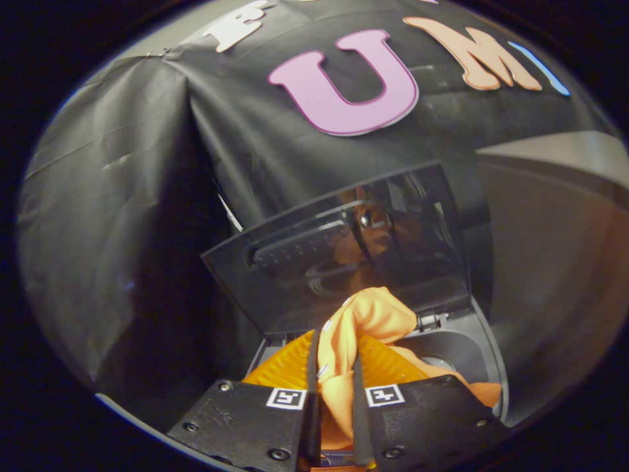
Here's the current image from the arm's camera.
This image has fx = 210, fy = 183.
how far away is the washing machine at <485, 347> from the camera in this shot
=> 0.153 metres.
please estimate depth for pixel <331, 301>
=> 0.280 metres.
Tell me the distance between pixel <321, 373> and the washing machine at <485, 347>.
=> 0.214 metres.
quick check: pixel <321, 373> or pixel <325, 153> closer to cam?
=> Pixel <321, 373>.
